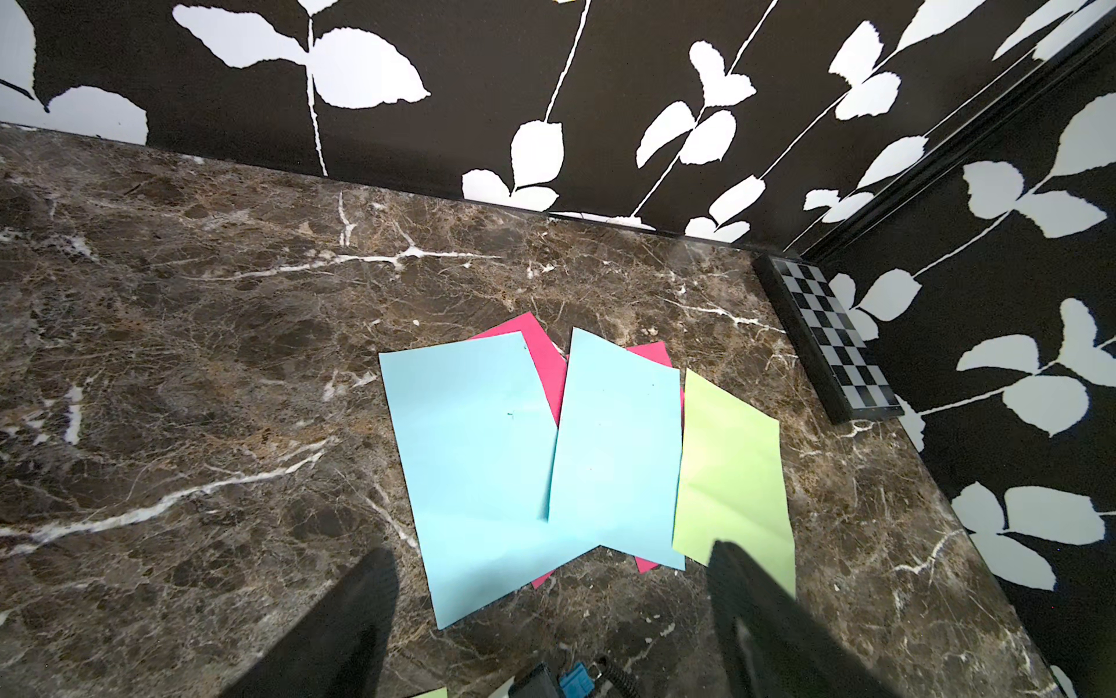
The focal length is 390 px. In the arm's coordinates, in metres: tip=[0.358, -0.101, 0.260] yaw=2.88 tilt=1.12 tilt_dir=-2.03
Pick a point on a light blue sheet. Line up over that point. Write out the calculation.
Light blue sheet: pixel (467, 398)
Where the gripper would land: (420, 609)
Offset right in the picture ≈ 0.013 m
Offset up in the picture ≈ 0.159 m
Picture right, in the arm's axes = (cos(yaw), sin(yaw)) = (cos(2.88), sin(2.88)) = (-0.966, 0.259)
Picture up, in the arm's axes = (-sin(yaw), cos(yaw)) = (-0.259, -0.966)
Move = offset right × picture right + offset up × picture up = 0.013 × (-0.966, 0.259) + 0.159 × (-0.259, -0.966) = (-0.054, -0.150) m
Goal = tip + move = (0.358, -0.101) + (-0.054, -0.150) = (0.304, -0.251) m
Length of the move = √((-0.054)² + (-0.150)²) = 0.159 m
Lined up before moving (within 0.02 m)? 0.159 ≥ 0.02, so no
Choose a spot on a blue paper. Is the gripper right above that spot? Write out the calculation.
Blue paper: pixel (618, 456)
Where the gripper would land: (420, 609)
Offset right in the picture ≈ 0.175 m
Offset up in the picture ≈ 0.128 m
Picture right, in the arm's axes = (cos(yaw), sin(yaw)) = (cos(2.88), sin(2.88)) = (-0.966, 0.259)
Picture up, in the arm's axes = (-sin(yaw), cos(yaw)) = (-0.259, -0.966)
Move = offset right × picture right + offset up × picture up = 0.175 × (-0.966, 0.259) + 0.128 × (-0.259, -0.966) = (-0.202, -0.078) m
Goal = tip + move = (0.358, -0.101) + (-0.202, -0.078) = (0.156, -0.179) m
Length of the move = √((-0.202)² + (-0.078)²) = 0.217 m
Lined up (within 0.02 m)? 0.217 ≥ 0.02, so no
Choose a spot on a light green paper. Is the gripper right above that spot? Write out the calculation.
Light green paper: pixel (730, 481)
Where the gripper would land: (420, 609)
Offset right in the picture ≈ 0.322 m
Offset up in the picture ≈ 0.120 m
Picture right, in the arm's axes = (cos(yaw), sin(yaw)) = (cos(2.88), sin(2.88)) = (-0.966, 0.259)
Picture up, in the arm's axes = (-sin(yaw), cos(yaw)) = (-0.259, -0.966)
Move = offset right × picture right + offset up × picture up = 0.322 × (-0.966, 0.259) + 0.120 × (-0.259, -0.966) = (-0.342, -0.033) m
Goal = tip + move = (0.358, -0.101) + (-0.342, -0.033) = (0.016, -0.134) m
Length of the move = √((-0.342)² + (-0.033)²) = 0.344 m
Lined up (within 0.02 m)? 0.344 ≥ 0.02, so no
